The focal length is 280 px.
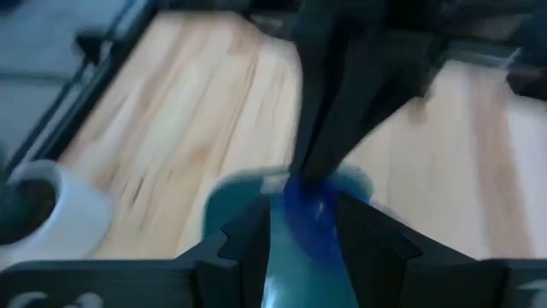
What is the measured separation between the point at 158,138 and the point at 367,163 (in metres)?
0.30

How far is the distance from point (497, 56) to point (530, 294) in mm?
113

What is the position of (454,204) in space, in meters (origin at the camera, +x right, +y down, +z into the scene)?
(0.194, 0.051, 0.298)

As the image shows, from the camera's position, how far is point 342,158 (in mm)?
149

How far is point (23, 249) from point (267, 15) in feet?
0.99

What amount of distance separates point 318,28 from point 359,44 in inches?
0.88

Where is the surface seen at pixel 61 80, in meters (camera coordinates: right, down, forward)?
(-0.380, -0.134, 0.485)

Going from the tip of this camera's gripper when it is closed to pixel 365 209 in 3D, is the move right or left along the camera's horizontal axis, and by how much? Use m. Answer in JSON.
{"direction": "right", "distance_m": 0.019}

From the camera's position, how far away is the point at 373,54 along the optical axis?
12.0 centimetres

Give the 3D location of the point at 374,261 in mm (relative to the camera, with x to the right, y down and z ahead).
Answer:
(26, 27, 72)

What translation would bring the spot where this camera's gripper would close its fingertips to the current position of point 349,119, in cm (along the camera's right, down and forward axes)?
(2.6, -3.7, 2.5)

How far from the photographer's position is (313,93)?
14.4cm

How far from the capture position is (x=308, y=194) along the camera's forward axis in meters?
0.15

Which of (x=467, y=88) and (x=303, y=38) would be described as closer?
(x=303, y=38)

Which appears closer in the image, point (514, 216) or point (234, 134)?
point (514, 216)

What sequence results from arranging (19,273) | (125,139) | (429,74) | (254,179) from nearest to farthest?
(19,273) → (429,74) → (254,179) → (125,139)

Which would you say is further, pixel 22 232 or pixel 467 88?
pixel 467 88

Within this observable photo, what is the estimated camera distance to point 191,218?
33.2 cm

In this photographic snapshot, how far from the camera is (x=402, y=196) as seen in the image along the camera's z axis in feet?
1.02

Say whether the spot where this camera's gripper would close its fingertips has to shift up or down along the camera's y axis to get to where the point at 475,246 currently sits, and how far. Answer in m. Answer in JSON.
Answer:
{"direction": "down", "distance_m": 0.071}

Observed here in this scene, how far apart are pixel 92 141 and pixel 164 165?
14.1 centimetres

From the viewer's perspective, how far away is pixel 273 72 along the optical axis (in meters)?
0.46

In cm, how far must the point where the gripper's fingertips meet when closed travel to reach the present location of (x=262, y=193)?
16.1

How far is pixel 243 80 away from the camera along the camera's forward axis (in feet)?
1.50

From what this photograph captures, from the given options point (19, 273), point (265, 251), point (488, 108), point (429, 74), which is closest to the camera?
point (19, 273)

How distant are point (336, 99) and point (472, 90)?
34.7 centimetres

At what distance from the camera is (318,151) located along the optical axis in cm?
14.5
